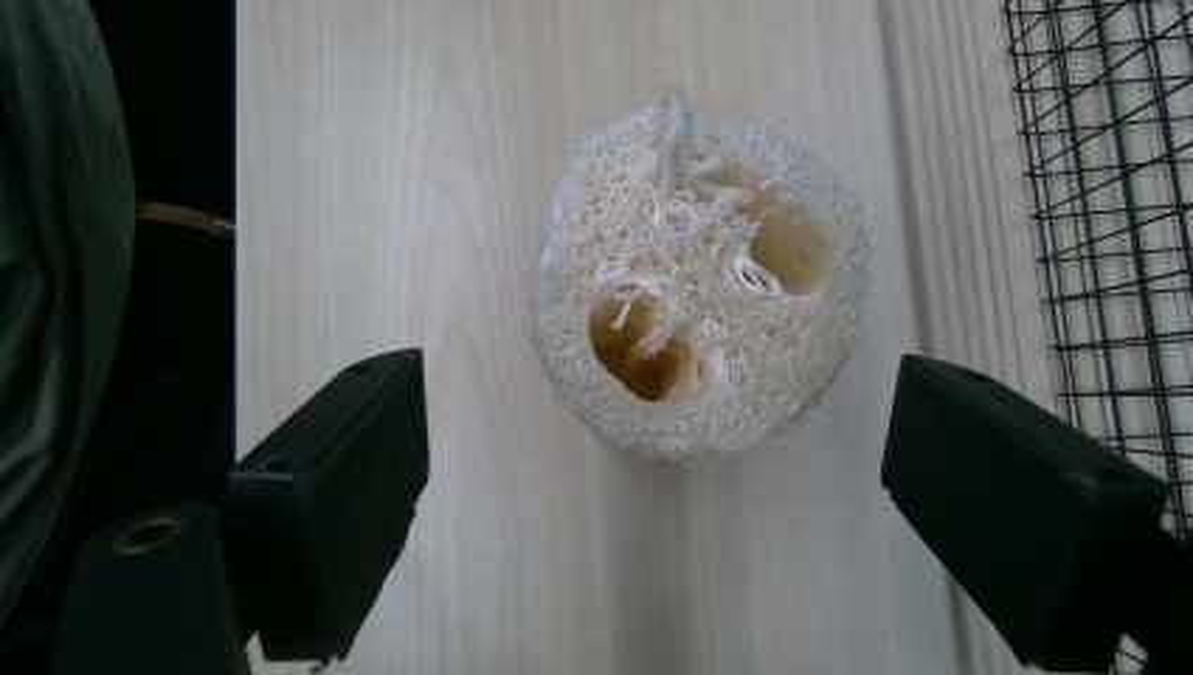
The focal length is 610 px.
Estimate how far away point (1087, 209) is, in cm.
18.1
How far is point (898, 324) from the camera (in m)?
0.181
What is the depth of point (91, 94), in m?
0.285
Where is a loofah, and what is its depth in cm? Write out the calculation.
Location: (699, 282)
Edges: (650, 453), (742, 122)
Size in the image = √((742 − 650)² + (453 − 122)²) = 344 px
True size ≈ 5.8 cm
Depth = focal length × true size / size in the image = 610 × 5.8 / 344 = 10.3 cm
